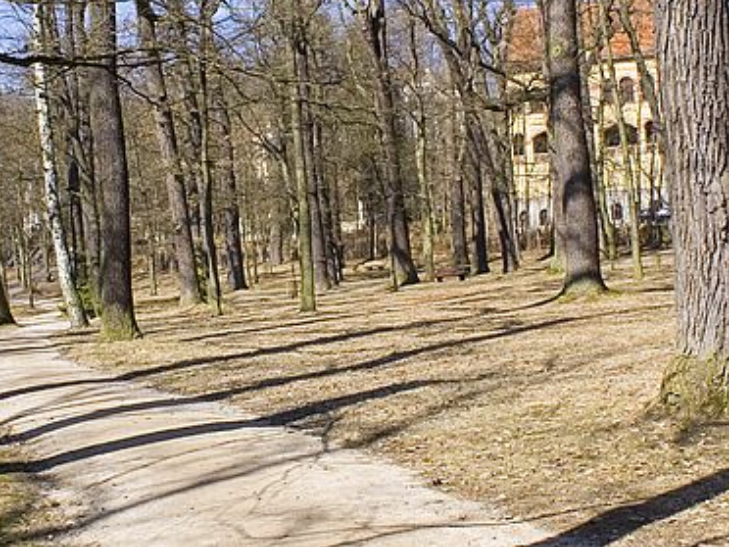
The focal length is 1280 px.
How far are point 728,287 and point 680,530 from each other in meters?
2.81

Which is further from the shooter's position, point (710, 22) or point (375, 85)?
point (375, 85)

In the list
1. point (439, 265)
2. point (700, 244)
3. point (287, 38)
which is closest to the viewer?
point (700, 244)

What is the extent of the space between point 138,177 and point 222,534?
40.1 metres

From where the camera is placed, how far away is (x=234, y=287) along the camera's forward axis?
45.8 metres

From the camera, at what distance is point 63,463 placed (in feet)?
35.8

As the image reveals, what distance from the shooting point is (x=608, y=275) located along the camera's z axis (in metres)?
31.5

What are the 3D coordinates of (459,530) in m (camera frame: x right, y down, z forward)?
(0.53, 1.44, 7.15)

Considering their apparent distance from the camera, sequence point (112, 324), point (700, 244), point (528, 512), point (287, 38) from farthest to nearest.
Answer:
point (287, 38)
point (112, 324)
point (700, 244)
point (528, 512)

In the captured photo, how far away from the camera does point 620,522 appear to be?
23.0 ft

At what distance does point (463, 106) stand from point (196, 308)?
33.1 feet

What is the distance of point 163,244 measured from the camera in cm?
5668

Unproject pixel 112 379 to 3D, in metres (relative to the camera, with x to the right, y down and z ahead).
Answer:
(-3.30, 1.39, 16.80)

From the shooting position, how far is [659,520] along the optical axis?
6940 millimetres

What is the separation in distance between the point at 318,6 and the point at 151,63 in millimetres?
19528

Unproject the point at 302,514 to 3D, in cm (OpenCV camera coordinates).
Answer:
(-38, 149, 789)

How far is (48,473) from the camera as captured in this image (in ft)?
34.5

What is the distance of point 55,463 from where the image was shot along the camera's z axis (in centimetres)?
1094

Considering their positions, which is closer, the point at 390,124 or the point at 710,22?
the point at 710,22

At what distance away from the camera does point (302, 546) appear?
712 centimetres

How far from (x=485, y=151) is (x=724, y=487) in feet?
108

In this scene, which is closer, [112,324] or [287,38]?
[112,324]

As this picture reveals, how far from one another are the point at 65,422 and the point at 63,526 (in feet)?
15.4
